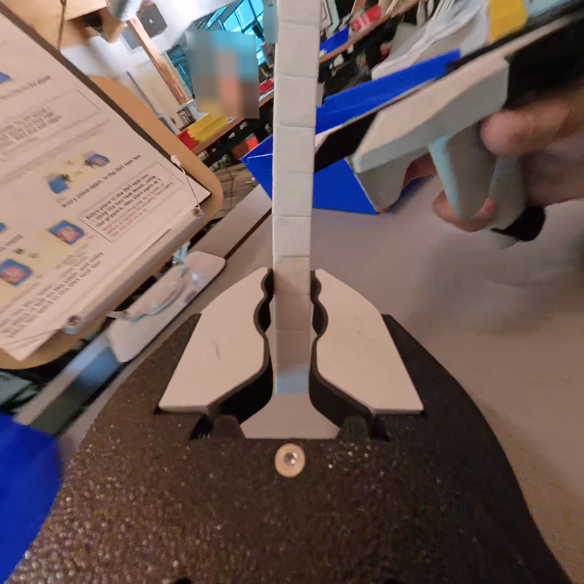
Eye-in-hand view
Can you tell how far the surface at (381, 133) is from the camera?
a. 3.7 in
b. 1.7 in
a
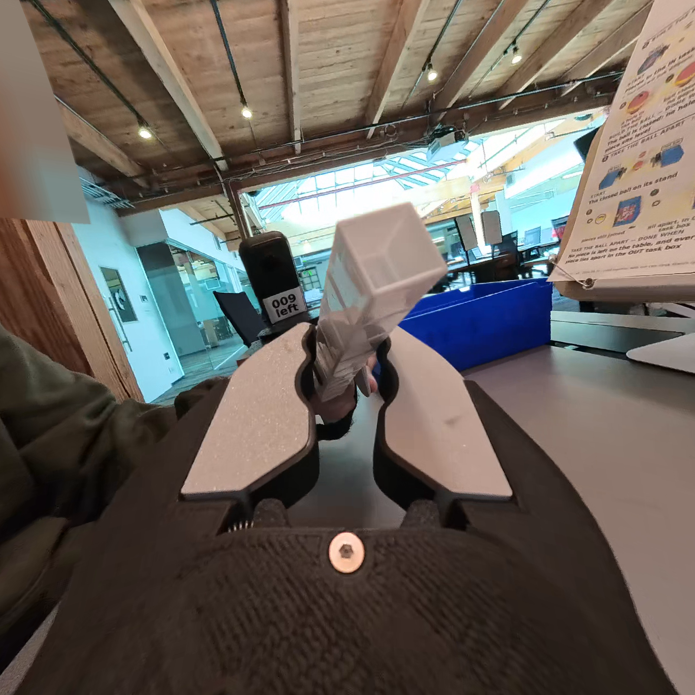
Can you tell how far the surface at (578, 337) is from the camera?
a. 28.0 in
b. 18.5 in
b
